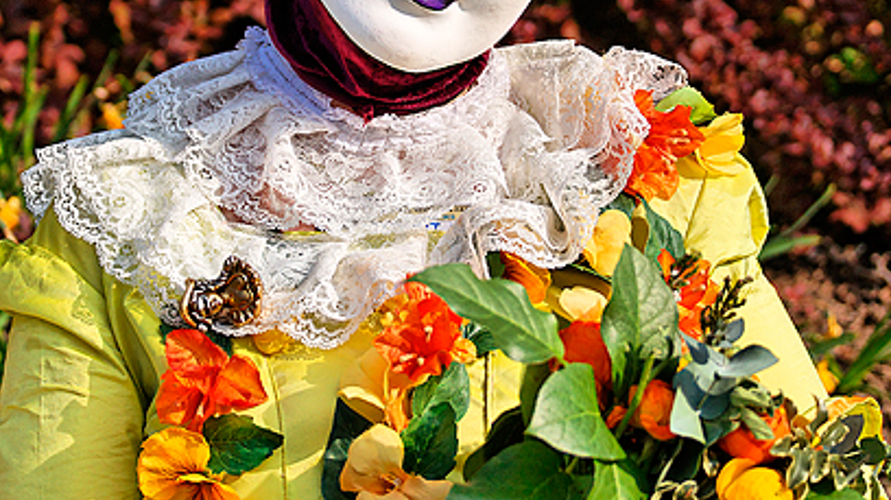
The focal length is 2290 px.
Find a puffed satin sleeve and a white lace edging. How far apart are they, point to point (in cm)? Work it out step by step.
Puffed satin sleeve: pixel (66, 446), depth ≈ 145.9 cm
White lace edging: pixel (346, 177), depth ≈ 150.9 cm
Gap across the image ≈ 24.5 cm
Depth gap = 150.9 − 145.9 = 5.0 cm
Straight-line distance = √(gap across the image² + depth gap²) = √(24.5² + 5.0²) = 25.0 cm
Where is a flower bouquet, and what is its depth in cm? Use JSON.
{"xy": [621, 466], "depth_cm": 126.2}
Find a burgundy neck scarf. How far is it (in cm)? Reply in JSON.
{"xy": [339, 51], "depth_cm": 148.1}
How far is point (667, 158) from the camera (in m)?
1.514
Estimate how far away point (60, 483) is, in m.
1.455
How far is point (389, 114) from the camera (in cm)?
151.8
